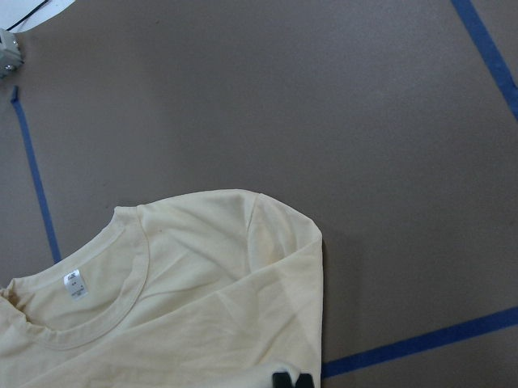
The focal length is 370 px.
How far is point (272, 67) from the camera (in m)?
0.30
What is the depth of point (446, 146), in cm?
24.8
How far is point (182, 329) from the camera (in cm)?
29.6
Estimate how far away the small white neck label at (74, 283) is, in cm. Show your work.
True size ≈ 2.5 cm
Edge pixels: (69, 273), (81, 296)
Size in the image = √((81 − 69)² + (296 − 273)²) = 26 px
Depth = focal length × true size ÷ size in the image = 370 × 2.5 ÷ 26 = 35.6 cm
